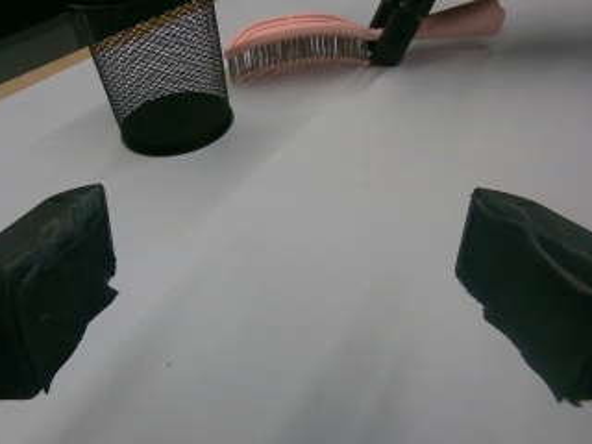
[request] Tell me by how much the surface at column 263, row 302 is farther from the camera than the surface at column 291, row 394. In cm, please. Round it. Digits only.
[reply] 3
[request] camera to the surface at column 428, row 152 distance pls
In cm, please. Round it. Digits only.
[reply] 25
[request] I need the actual distance from the surface at column 256, row 71 to the surface at column 141, row 91, not the on-screen one. In cm, please. Round it. Digits only.
[reply] 14
